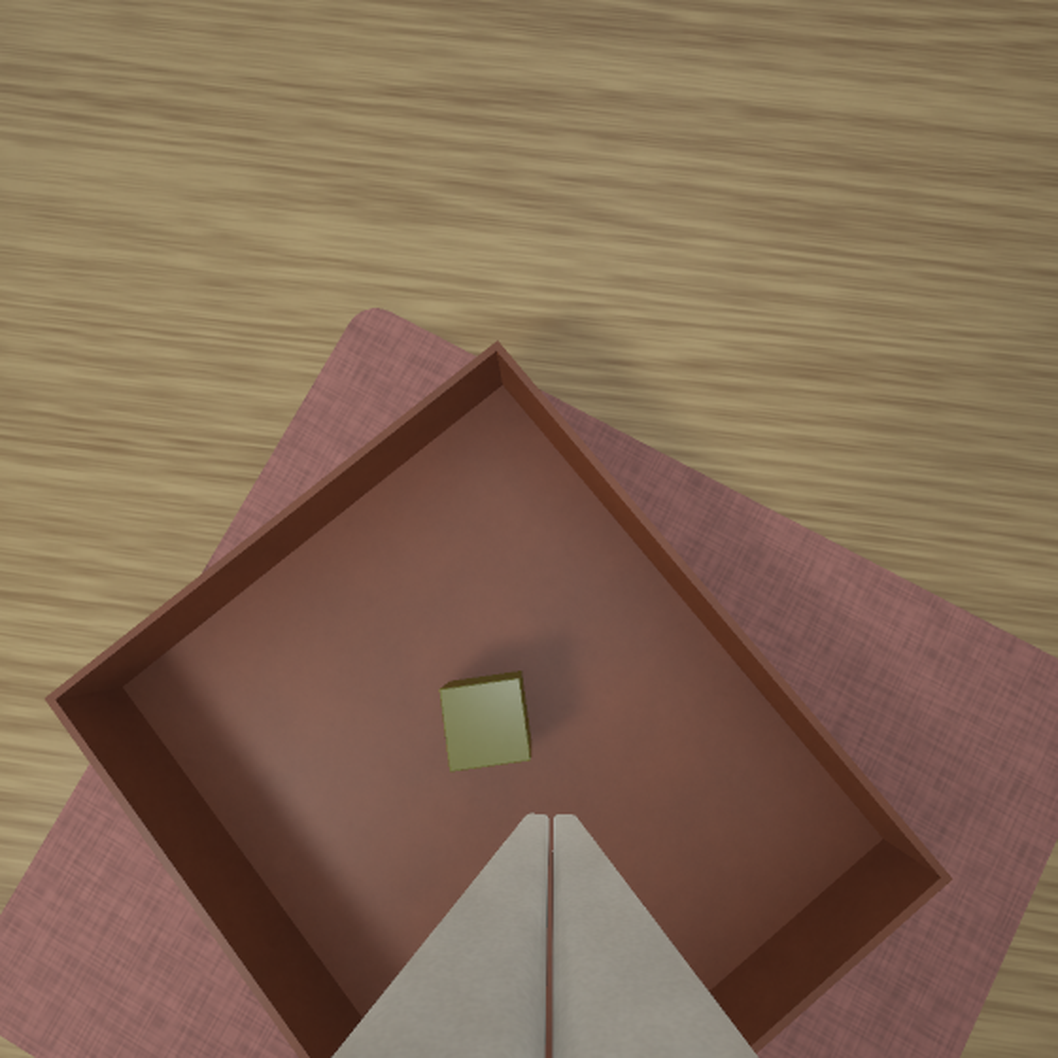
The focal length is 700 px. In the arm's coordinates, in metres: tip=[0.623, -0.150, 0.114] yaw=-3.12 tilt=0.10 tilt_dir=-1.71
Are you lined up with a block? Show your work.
Block: pixel (486, 720)
Spot straight below the gripper: (546, 725)
Offset right in the image ≈ -0.021 m
Offset up in the image ≈ 0.006 m
Image right, in the arm's axes = (cos(yaw), sin(yaw)) = (cos(-3.12), sin(-3.12)) = (-1.000, -0.022)
Image up, in the arm's axes = (-sin(yaw), cos(yaw)) = (0.022, -1.000)
Move = offset right × image right + offset up × image up = -0.021 × (-1.000, -0.022) + 0.006 × (0.022, -1.000) = (0.021, -0.006) m
New position = tip + move = (0.623, -0.150) + (0.021, -0.006) = (0.644, -0.156) m
Length of the move = √(0.021² + (-0.006)²) = 0.022 m
Lined up (within 0.02 m)? 0.022 ≥ 0.02, so no
